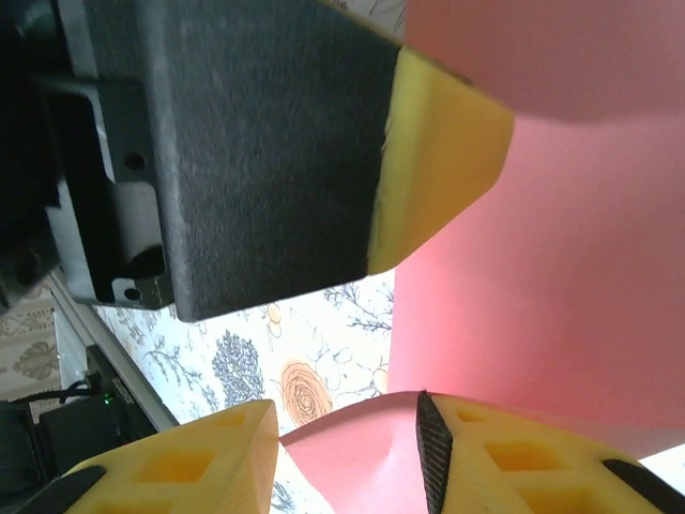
Q1. From where this photo was taken, how far away is pixel <183, 196>?
A1. About 62 millimetres.

Q2. When you look at this photo, can you tell me which of the two, pixel <236, 401> or pixel <106, 198>, is positioned farther away from the camera that took it?
A2. Pixel <236, 401>.

Q3. Can you tell me which is farther away, pixel <473, 258> or pixel <587, 177>?
A3. That's pixel <473, 258>.

